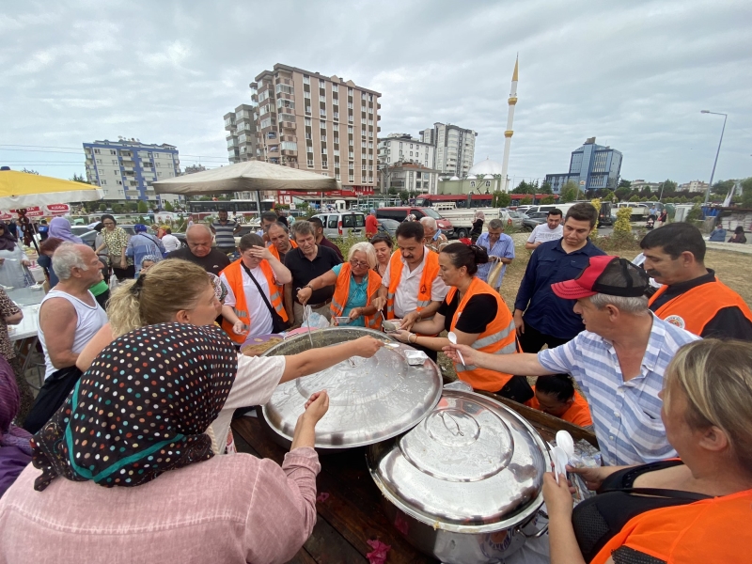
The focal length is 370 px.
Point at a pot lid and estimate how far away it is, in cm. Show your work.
Position in the image: (356, 391)
Opposite edges: (272, 395), (441, 389)
Span in the image = √((441 − 272)² + (395 − 389)²) = 169 px
Real span ≈ 62.6 cm
Depth = focal length × real span ÷ span in the image = 370 × 62.6 ÷ 169 = 137.1 cm
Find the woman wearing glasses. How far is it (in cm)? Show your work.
Position in the image: (352, 288)
Opposite edges: (347, 323), (357, 242)
Span in the image = √((357 − 347)² + (323 − 242)²) = 82 px
Real span ≈ 60.0 cm
Depth = focal length × real span ÷ span in the image = 370 × 60.0 ÷ 82 = 270.7 cm
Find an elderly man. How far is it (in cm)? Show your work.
Position in the image: (608, 359)
Opposite edges: (578, 276), (648, 461)
Span in the image = √((648 − 578)² + (461 − 276)²) = 198 px
Real span ≈ 67.8 cm
Depth = focal length × real span ÷ span in the image = 370 × 67.8 ÷ 198 = 126.7 cm
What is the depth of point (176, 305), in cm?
125.2
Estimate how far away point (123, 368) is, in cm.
74.8
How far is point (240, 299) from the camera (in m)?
2.553
